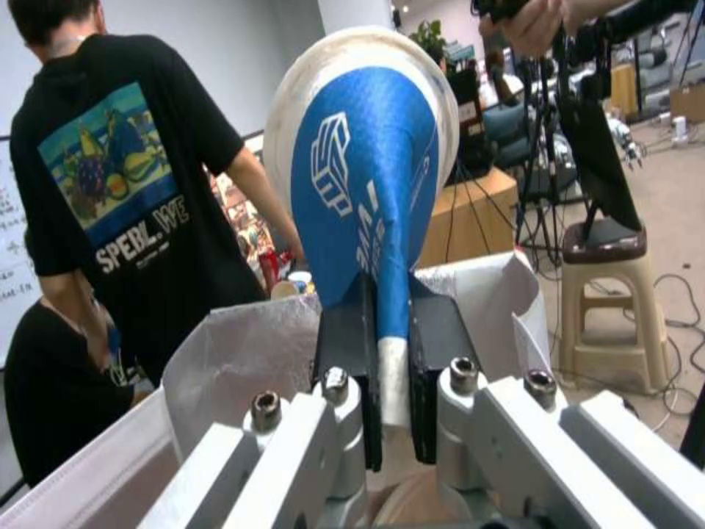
Question: How far back from the lens is point <482, 211>?
Answer: 1.41 m

Question: So is point <229, 75> further from the camera than 10 m, would you say? Write 1 for yes and 0 for no.
Answer: 0

Question: i need the depth for point <152, 86>
Answer: 0.76 m

Question: What distance separates point <641, 260> from point <229, 75>?
Answer: 4.23 m

Question: Please tell me the depth of point <653, 359> as seen from the camera.
Answer: 1.37 m

Question: How far is point <396, 65> located from point <653, 359>?
Answer: 1.72 m

Question: Say which is nearer to the lens: point <396, 65> or point <641, 260>.
Answer: point <396, 65>

Question: From this vantage point, how far off is point <457, 250>?
Answer: 1.49 m

